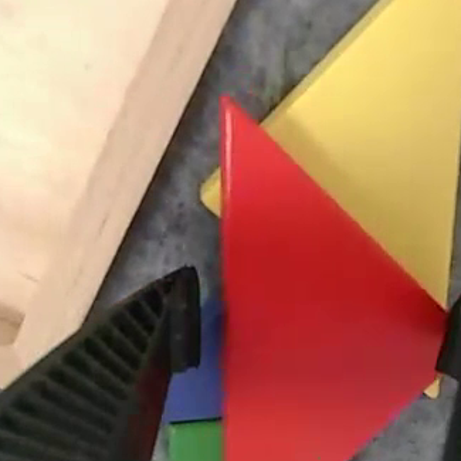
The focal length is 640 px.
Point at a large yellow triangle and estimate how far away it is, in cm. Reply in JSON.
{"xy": [373, 122], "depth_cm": 12.1}
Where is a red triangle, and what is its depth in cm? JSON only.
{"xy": [335, 335], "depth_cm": 12.3}
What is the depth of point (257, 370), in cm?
12.5
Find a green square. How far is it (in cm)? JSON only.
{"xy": [196, 441], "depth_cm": 13.8}
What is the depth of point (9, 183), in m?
0.128
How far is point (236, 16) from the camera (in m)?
0.123
